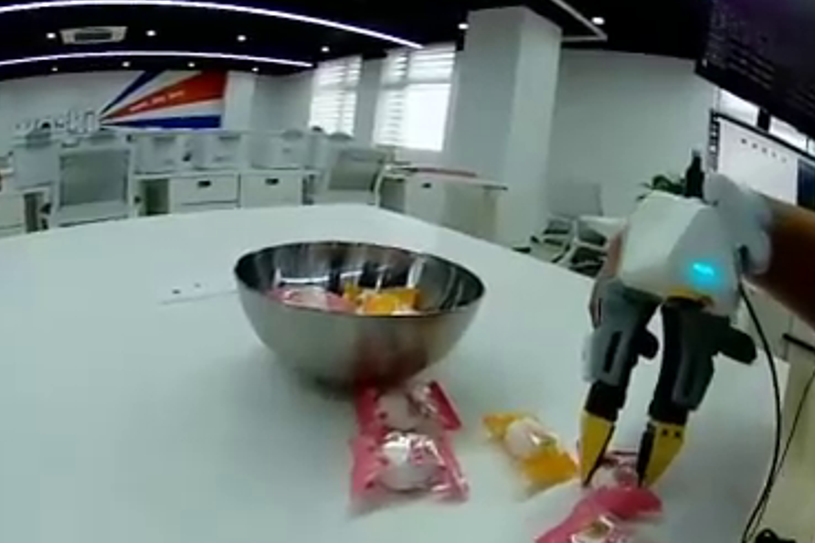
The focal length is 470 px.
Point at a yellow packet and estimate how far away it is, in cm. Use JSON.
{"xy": [542, 460], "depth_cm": 29.3}
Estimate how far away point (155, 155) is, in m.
1.960
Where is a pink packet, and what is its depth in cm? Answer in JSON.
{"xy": [396, 464], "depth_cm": 26.6}
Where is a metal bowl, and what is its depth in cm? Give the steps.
Position in the image: (336, 349)
Endpoints: (246, 314), (473, 314)
Size in the image = 473 - 246 = 227 px
Real size: about 15.9 cm
Distance = focal length * real size / size in the image = 470 * 15.9 / 227 = 32.9 cm
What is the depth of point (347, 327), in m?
0.287
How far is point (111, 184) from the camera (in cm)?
183.3
